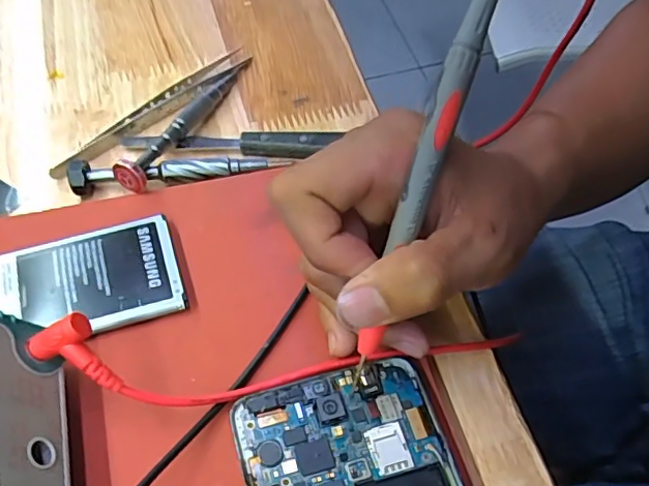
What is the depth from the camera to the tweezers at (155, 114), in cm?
31.5
